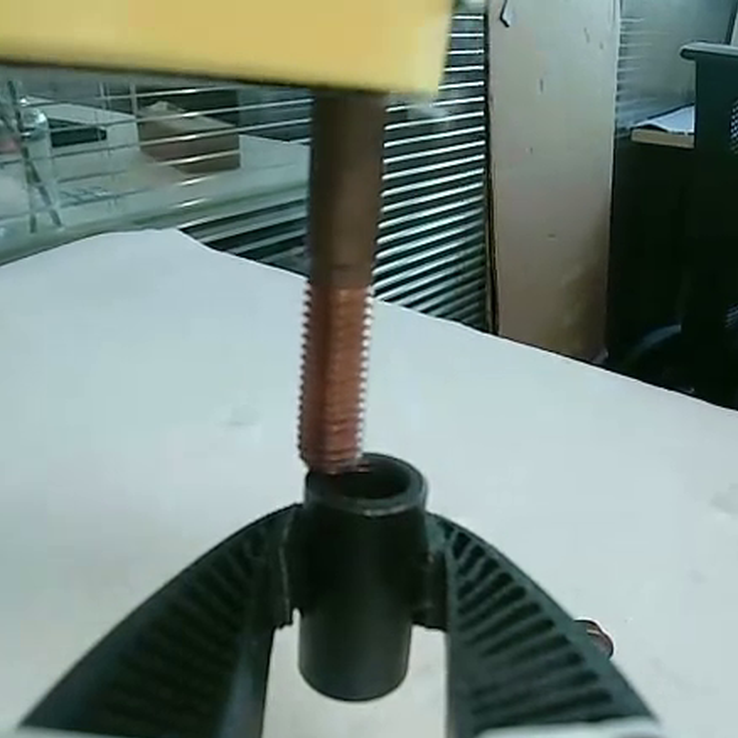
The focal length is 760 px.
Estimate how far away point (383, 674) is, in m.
0.135
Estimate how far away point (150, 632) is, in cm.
9.8
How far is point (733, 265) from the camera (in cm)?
60.1
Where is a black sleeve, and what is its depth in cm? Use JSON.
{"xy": [358, 582], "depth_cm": 12.5}
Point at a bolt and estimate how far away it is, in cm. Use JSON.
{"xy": [334, 337], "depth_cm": 12.4}
